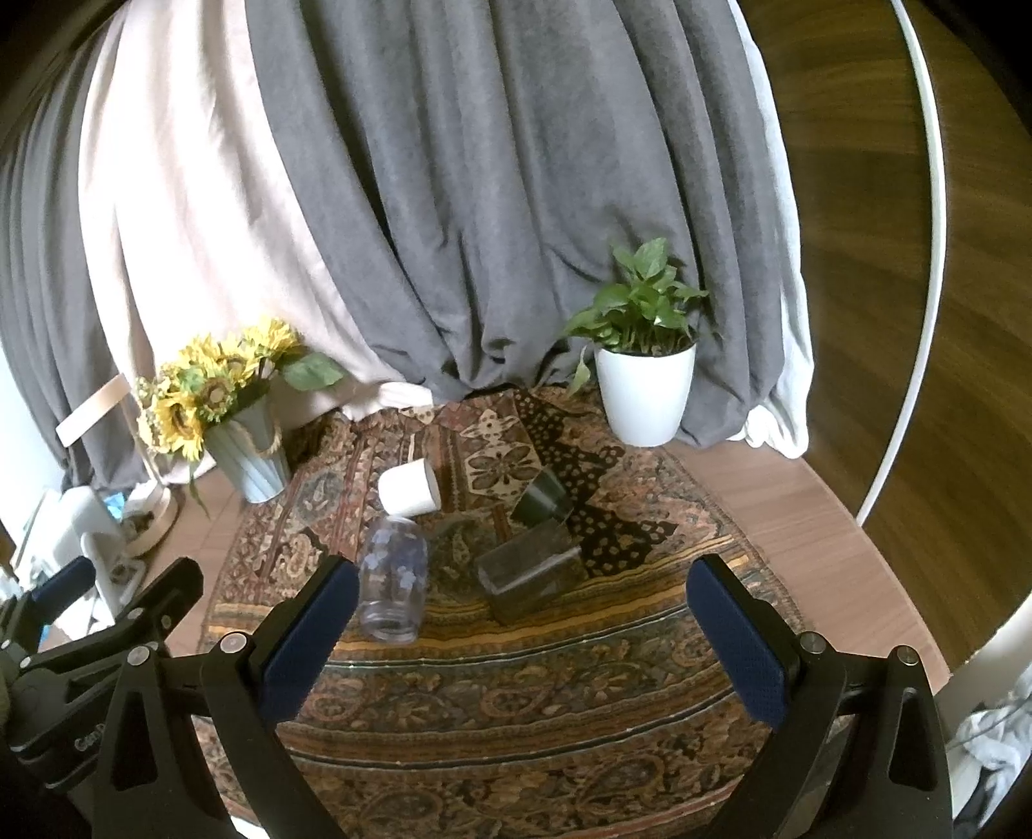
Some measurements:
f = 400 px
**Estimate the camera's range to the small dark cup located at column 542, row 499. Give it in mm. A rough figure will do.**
423

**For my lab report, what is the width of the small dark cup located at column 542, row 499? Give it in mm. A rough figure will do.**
62

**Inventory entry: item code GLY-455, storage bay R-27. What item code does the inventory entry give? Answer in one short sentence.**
The item code is GLY-455.

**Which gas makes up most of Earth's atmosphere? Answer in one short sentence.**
Nitrogen makes up most of Earth's atmosphere.

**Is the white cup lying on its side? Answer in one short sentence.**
Yes, the white cup is lying on its side.

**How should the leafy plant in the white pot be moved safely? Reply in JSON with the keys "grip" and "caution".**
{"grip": "hold the pot firmly by its sides", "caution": "keep it upright and avoid squeezing the leaves"}

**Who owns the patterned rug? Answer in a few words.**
Can't tell from the photo.

